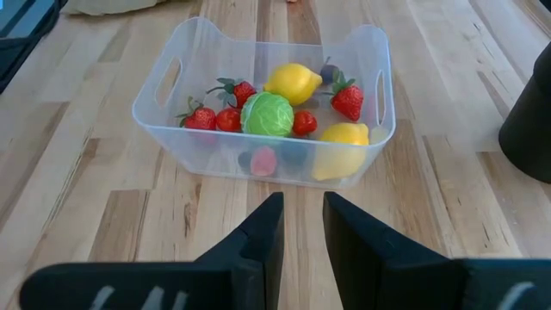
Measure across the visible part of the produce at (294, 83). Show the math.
True span ≈ 4.7 cm
Opposite edges: (272, 71), (312, 93)
Span in the image = √((312 - 272)² + (93 - 71)²) = 46 px
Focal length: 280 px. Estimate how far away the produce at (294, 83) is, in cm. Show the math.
Distance = focal length · true span / span in the image = 280 · 4.7 / 46 = 28.6 cm
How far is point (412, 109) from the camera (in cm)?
30.6
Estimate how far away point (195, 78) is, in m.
0.316
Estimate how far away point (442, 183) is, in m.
0.258
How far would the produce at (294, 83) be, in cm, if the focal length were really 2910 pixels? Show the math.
Distance = focal length · true span / span in the image = 2910 · 4.7 / 46 = 297.3 cm
